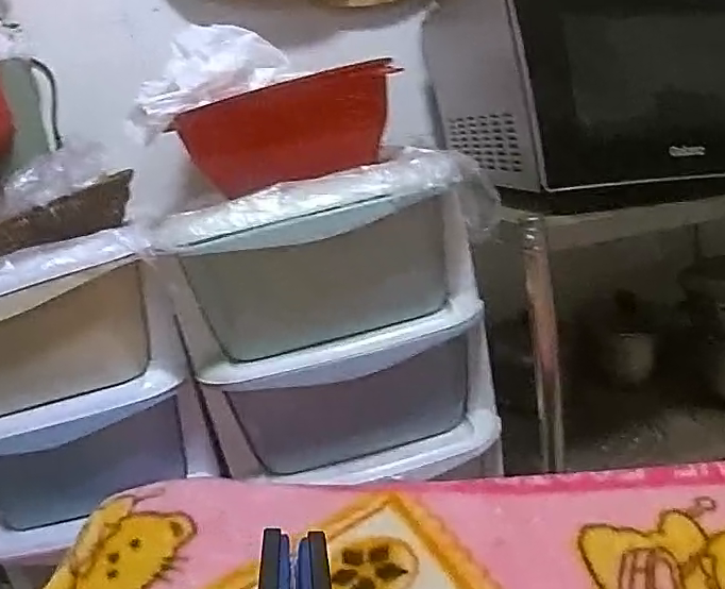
the point at (275, 122) distance from viewpoint = 690 mm
viewer distance to the point at (668, 108) = 688 mm
the point at (192, 585) z distance from camera = 533 mm
